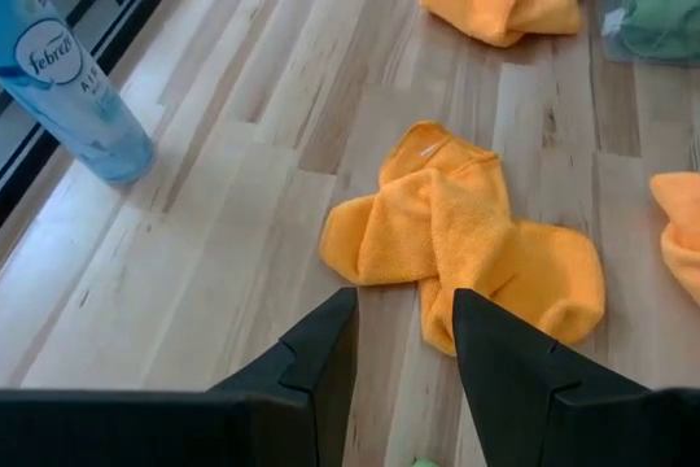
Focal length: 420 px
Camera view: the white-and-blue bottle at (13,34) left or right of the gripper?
The answer is left.
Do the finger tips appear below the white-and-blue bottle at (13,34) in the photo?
Yes.
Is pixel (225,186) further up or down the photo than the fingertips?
Pixel (225,186) is further up in the photo.
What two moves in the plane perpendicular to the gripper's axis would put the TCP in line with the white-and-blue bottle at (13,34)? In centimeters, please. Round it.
It's 23 centimeters to the left and 8 centimeters up in the gripper's frame.
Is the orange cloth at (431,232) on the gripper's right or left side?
Should be right.
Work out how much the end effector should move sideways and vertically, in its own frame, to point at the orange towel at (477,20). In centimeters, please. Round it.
The sideways and vertical offset from the gripper's axis to the orange towel at (477,20) is 10 centimeters to the right and 12 centimeters up.
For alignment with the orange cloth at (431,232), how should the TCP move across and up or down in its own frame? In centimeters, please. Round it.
The sideways and vertical offset from the gripper's axis to the orange cloth at (431,232) is 3 centimeters to the right and 5 centimeters down.
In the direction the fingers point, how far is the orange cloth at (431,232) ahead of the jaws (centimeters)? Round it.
The orange cloth at (431,232): 20 centimeters.
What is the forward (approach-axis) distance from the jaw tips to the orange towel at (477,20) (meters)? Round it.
The orange towel at (477,20): 0.39 meters.
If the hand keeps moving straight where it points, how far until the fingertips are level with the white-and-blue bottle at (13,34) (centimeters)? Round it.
18 centimeters along the approach axis.
